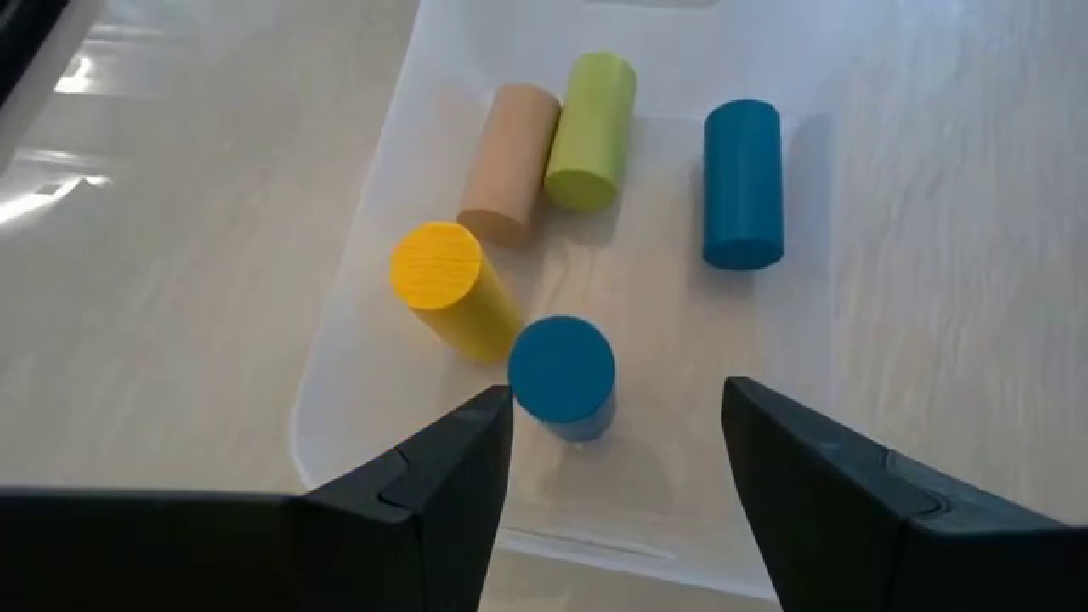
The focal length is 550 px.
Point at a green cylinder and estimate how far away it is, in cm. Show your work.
Position in the image: (592, 126)
Opposite edges: (576, 209), (612, 54)
Span in pixels = sqrt((612 - 576)**2 + (209 - 54)**2) = 159 px
Actual span ~ 6.6 cm
Depth = focal length * actual span / span in pixels = 550 * 6.6 / 159 = 22.8 cm
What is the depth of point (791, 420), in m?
0.084
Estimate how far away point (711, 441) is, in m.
0.203
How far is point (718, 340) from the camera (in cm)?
21.5
